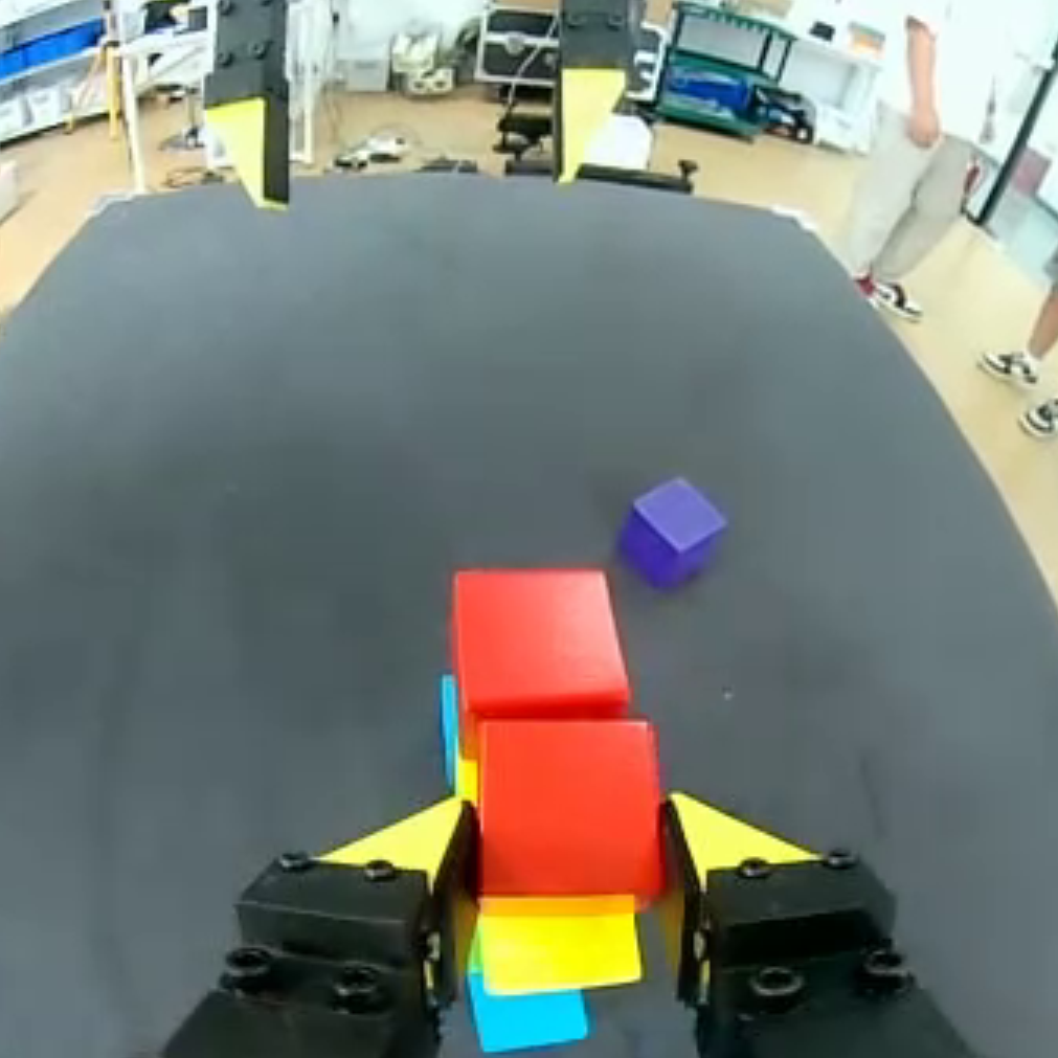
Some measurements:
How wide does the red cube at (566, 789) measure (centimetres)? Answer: ~2.8 centimetres.
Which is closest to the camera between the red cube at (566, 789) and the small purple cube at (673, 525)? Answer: The red cube.
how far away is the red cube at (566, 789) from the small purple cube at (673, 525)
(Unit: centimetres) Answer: ~17.7 centimetres.
